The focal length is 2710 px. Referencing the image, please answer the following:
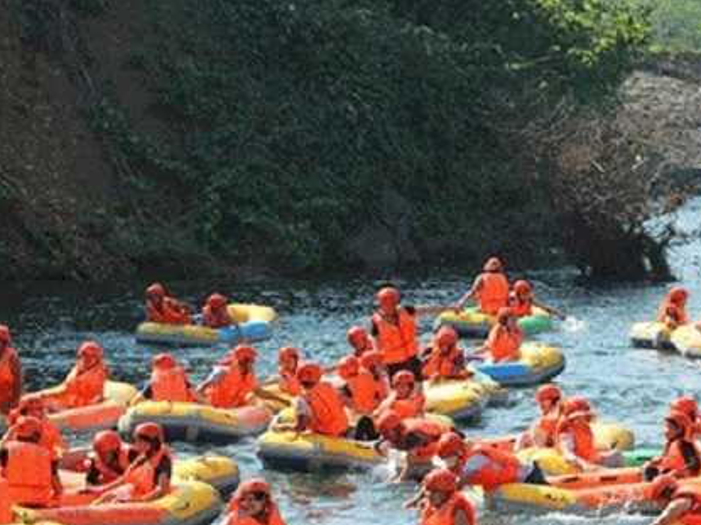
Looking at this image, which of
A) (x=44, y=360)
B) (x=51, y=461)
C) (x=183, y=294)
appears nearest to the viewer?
(x=51, y=461)

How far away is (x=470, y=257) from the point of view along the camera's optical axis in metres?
67.3

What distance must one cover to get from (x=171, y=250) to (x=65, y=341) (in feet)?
38.7

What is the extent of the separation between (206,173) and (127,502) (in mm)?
32233

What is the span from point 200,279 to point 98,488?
28902 millimetres

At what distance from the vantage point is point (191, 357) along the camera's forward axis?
48138 millimetres

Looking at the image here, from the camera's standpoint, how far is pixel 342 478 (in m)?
35.8

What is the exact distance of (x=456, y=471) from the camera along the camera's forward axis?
3204 cm

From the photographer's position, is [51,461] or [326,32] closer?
[51,461]

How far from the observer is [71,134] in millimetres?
62236

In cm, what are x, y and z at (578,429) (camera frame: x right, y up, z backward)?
(295, -216, -3502)

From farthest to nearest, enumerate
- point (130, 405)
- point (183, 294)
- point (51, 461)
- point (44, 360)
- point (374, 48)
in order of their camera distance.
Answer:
point (374, 48) > point (183, 294) > point (44, 360) > point (130, 405) > point (51, 461)

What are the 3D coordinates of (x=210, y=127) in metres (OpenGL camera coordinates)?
(-3.35, 3.23, -64.60)

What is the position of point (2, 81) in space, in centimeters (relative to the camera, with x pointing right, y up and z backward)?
(-800, 416, -6222)

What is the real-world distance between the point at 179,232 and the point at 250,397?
870 inches

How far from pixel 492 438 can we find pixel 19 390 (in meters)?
6.86

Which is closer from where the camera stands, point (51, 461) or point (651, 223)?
point (51, 461)

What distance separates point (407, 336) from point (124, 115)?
23.0 meters

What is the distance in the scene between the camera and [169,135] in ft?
210

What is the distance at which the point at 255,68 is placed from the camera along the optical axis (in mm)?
67421

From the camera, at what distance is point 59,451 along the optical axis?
33.3m

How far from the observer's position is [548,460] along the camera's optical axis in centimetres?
3452
